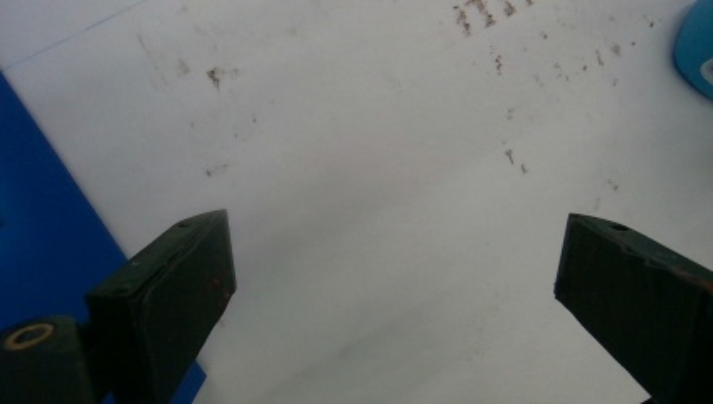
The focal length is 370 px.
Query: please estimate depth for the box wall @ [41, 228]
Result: 15.7 cm
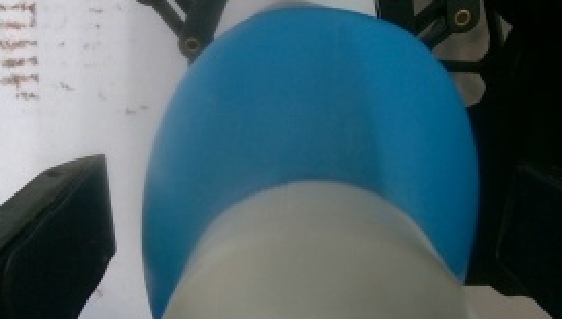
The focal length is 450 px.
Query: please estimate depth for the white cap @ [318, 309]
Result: 6.3 cm
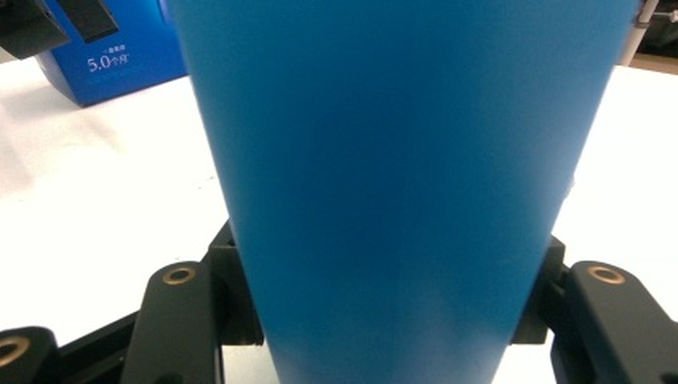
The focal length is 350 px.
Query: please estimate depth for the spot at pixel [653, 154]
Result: 24.9 cm
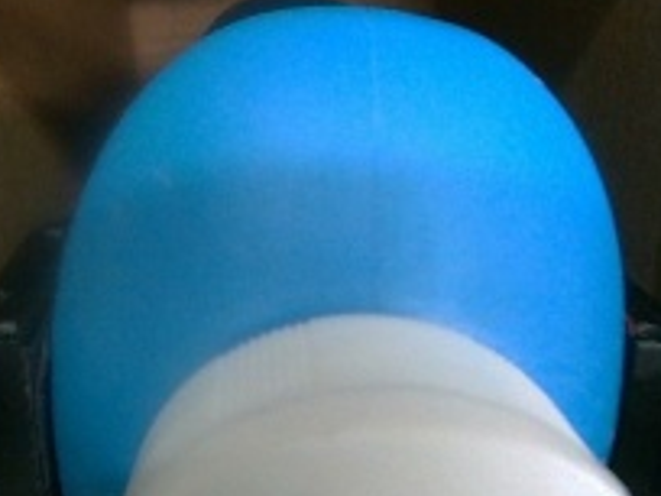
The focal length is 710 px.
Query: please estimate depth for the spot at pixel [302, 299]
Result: 6.8 cm
